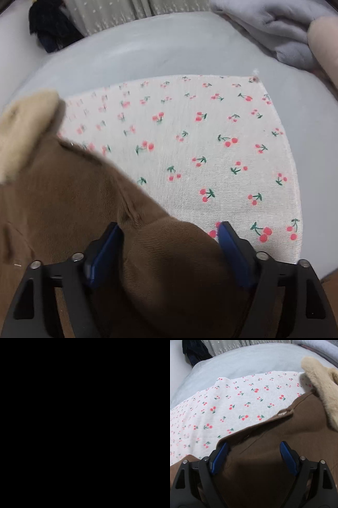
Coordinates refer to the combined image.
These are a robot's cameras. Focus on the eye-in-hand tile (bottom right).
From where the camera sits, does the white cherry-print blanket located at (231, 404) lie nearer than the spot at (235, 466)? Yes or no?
no
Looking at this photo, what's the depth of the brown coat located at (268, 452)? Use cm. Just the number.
9.8
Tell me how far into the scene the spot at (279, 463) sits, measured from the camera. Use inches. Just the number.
3.5
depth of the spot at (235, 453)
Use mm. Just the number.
103
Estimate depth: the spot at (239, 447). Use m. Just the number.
0.106
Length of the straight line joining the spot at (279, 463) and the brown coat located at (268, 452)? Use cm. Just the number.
2.2
